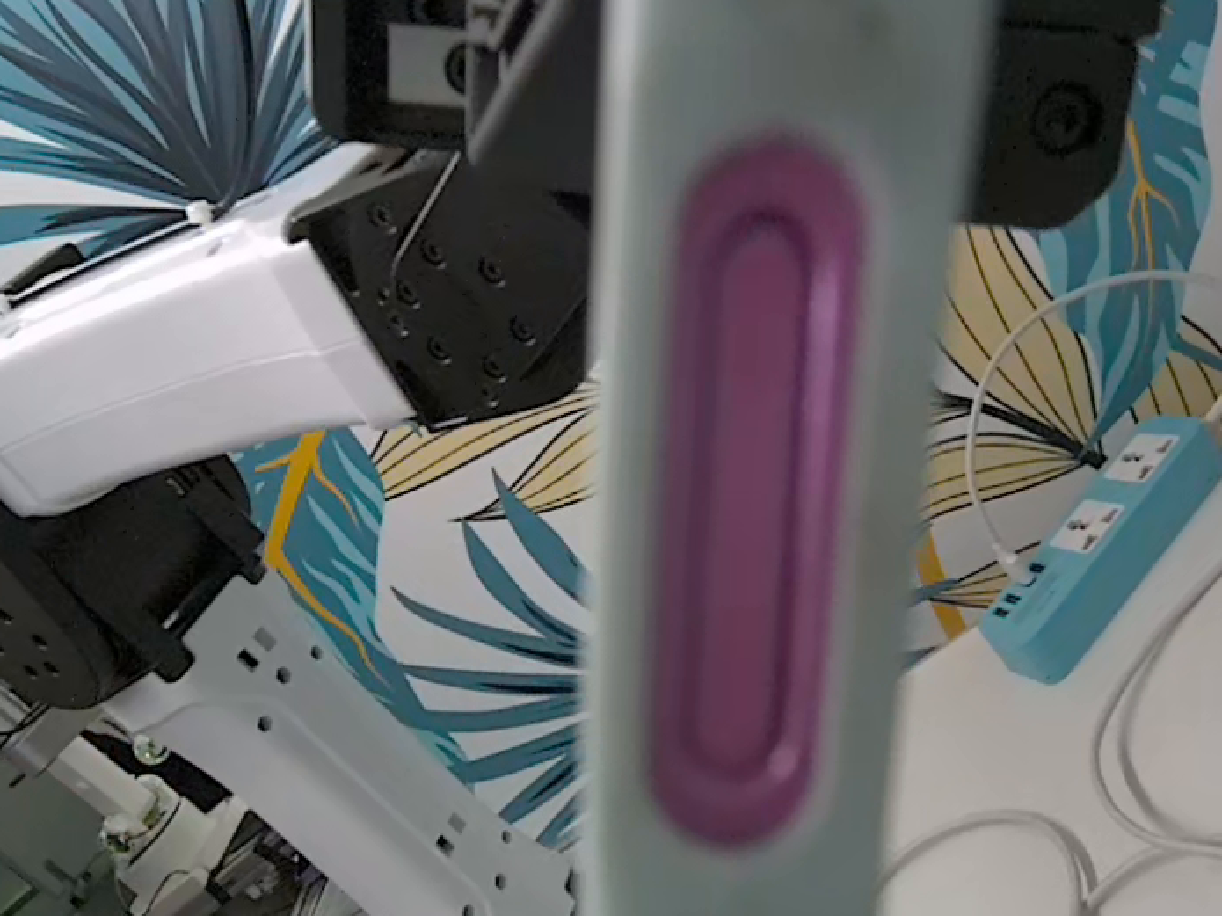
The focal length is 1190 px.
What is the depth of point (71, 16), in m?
0.67
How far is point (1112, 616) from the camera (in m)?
0.64
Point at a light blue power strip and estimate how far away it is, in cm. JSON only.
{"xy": [1098, 554], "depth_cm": 63.5}
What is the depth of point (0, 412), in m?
0.35
